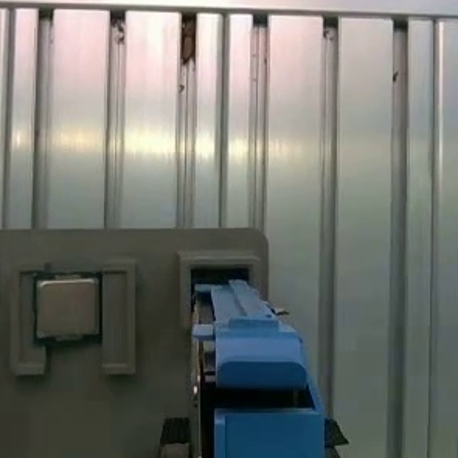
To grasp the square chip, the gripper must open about 1.3 inches.
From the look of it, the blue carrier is 4.6 inches from the camera.
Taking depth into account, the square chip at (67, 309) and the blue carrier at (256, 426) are 8.7 inches apart.
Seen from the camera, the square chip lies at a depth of 12.7 inches.
